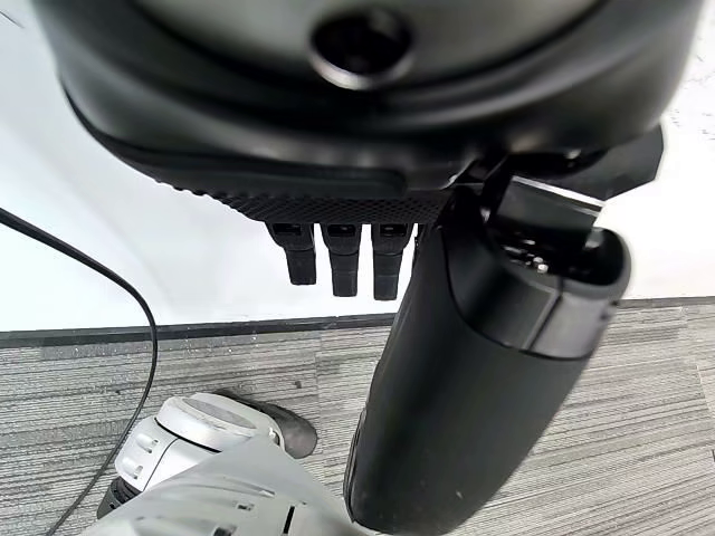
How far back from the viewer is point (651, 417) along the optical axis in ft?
2.36

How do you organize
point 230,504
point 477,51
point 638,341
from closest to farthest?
point 477,51 → point 230,504 → point 638,341

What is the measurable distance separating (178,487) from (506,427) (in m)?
0.24

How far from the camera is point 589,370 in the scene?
0.71m

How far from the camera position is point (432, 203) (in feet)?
0.25

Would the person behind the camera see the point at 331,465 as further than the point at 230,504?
Yes

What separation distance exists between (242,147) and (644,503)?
943 millimetres

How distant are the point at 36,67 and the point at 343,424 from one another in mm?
560

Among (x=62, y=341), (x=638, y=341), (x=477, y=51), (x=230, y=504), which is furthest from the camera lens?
(x=638, y=341)

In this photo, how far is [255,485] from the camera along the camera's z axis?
0.743 ft

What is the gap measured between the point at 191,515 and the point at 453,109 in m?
0.24

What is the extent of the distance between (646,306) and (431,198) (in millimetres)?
951

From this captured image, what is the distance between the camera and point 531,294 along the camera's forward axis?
0.05 meters

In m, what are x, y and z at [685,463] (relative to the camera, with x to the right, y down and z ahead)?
(0.660, 0.391, 0.707)

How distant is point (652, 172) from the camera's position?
53 mm

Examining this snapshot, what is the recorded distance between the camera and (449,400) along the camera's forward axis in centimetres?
6.4

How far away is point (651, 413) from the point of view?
72.2 centimetres

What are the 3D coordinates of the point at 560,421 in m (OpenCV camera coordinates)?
(0.367, 0.279, 0.667)

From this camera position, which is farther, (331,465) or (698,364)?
(698,364)

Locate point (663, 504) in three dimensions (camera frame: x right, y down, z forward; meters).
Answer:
(0.580, 0.450, 0.668)

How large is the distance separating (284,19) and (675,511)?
101.2 cm

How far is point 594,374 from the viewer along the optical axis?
2.337ft
